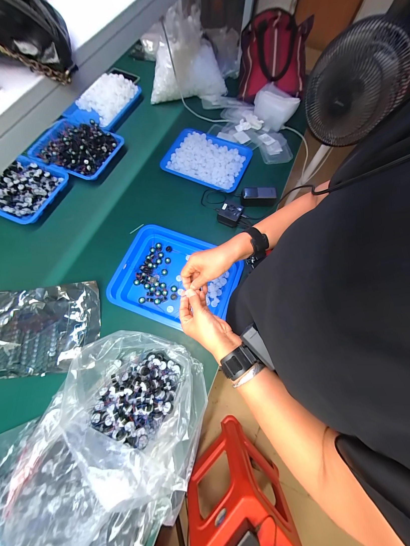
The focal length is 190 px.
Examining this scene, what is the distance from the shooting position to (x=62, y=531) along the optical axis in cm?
38.5

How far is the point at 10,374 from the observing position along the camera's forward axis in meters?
0.52

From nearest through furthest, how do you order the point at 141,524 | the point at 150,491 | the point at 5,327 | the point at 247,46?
the point at 150,491
the point at 141,524
the point at 5,327
the point at 247,46

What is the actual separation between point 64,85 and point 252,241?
0.42m

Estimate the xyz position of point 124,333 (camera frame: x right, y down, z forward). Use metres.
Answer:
(-0.223, 0.168, 0.521)

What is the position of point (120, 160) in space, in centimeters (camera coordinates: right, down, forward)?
(-36.6, -48.9, 81.4)

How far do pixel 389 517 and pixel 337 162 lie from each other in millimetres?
1711

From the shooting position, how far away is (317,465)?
0.22m

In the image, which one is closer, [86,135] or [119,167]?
[86,135]

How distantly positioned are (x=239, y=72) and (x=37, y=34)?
970 mm

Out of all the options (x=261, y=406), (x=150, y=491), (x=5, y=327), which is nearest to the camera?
(x=261, y=406)

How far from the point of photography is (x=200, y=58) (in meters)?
0.75

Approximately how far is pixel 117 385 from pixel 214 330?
353 millimetres

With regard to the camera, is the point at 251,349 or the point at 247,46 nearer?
the point at 251,349

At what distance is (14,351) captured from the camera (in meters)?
0.52

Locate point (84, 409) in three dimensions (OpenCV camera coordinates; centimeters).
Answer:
(-28.3, 32.1, 43.9)

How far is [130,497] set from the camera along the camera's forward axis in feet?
1.08

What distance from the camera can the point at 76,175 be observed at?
73.8cm

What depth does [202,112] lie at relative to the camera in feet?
2.61

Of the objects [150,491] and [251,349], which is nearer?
[251,349]

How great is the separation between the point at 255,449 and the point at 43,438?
39.64 inches

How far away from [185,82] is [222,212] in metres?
0.62

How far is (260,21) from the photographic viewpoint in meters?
0.71
